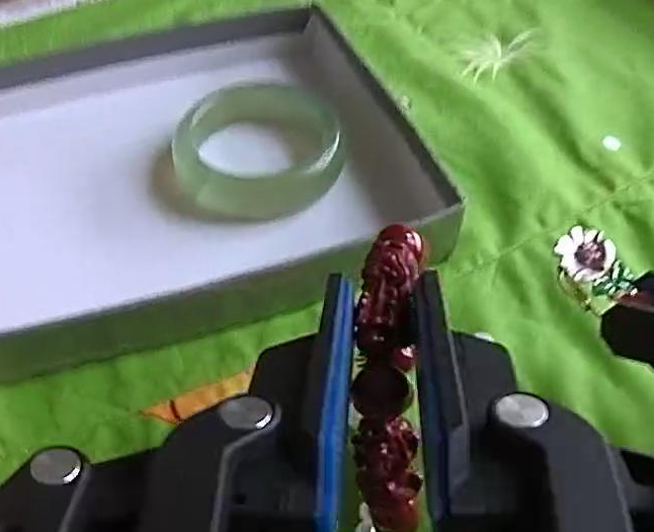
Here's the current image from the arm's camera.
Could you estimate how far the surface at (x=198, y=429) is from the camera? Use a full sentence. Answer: The camera's distance to the surface at (x=198, y=429) comes out to 3.2 in.
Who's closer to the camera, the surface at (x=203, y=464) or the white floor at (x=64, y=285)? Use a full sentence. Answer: In the comparison between the surface at (x=203, y=464) and the white floor at (x=64, y=285), the closer to the camera is the surface at (x=203, y=464).
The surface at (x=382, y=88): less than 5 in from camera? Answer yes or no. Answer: no
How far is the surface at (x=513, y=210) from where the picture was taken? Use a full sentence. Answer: Along the camera's viewing axis, the surface at (x=513, y=210) is 10.4 in out.
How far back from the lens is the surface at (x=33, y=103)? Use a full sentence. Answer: The scene depth at the surface at (x=33, y=103) is 11.8 in.
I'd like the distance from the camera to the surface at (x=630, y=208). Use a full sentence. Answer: From the viewpoint of this photo, the surface at (x=630, y=208) is 10.4 in away.
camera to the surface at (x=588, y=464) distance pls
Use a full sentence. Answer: The scene depth at the surface at (x=588, y=464) is 2.8 in.
